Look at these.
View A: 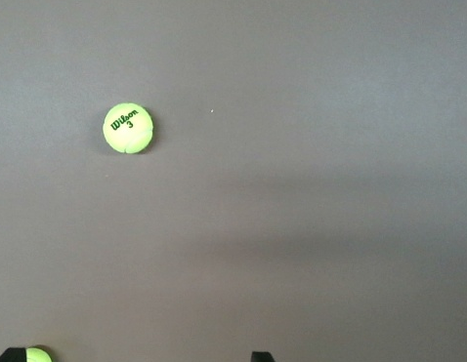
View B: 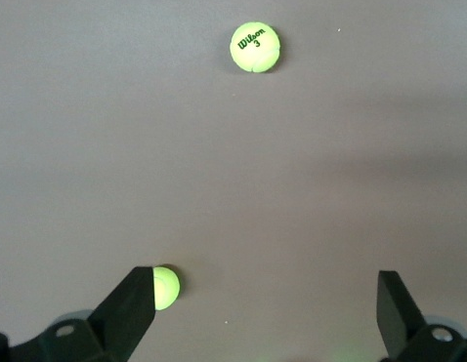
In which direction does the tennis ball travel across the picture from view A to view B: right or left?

right

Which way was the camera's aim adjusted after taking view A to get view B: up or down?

down

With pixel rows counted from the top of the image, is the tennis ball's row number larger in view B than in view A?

no

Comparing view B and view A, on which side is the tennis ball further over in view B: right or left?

right

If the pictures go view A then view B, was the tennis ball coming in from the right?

no

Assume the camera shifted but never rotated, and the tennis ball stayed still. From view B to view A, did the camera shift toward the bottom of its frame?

no

